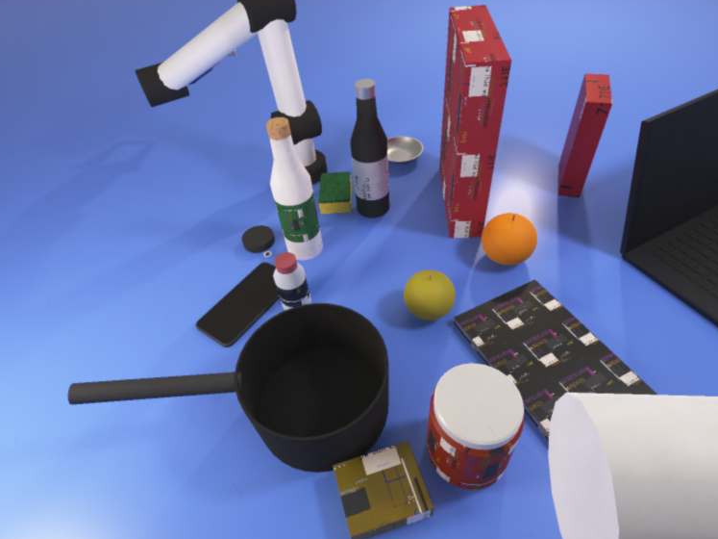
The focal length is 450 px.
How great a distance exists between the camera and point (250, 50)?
1.388m

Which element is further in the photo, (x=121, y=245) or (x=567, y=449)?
(x=121, y=245)

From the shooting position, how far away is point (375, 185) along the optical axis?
74.6cm

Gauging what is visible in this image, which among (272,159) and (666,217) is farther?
(272,159)

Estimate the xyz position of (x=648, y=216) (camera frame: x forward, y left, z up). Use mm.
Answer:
(660, -423, 78)

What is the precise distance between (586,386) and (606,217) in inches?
13.49

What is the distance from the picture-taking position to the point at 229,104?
1.147 m

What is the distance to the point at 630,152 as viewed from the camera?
0.871m

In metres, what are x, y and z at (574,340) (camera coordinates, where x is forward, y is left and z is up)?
(0.583, -0.277, -0.091)

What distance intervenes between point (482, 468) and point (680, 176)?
52.1 centimetres

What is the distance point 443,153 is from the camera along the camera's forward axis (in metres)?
0.801

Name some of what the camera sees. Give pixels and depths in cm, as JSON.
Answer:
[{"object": "box", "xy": [584, 134], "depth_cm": 70.8}, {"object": "pot", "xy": [291, 385], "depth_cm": 57.9}, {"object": "cap", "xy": [258, 239], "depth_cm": 76.1}, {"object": "jar", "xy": [474, 425], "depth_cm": 41.0}]

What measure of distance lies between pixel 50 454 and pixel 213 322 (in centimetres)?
24.6

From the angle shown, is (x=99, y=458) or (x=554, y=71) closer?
(x=99, y=458)

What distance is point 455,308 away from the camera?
2.126 feet

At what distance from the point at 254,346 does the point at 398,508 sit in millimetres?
235

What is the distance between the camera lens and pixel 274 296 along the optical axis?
67.8 cm

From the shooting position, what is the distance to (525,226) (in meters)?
0.650
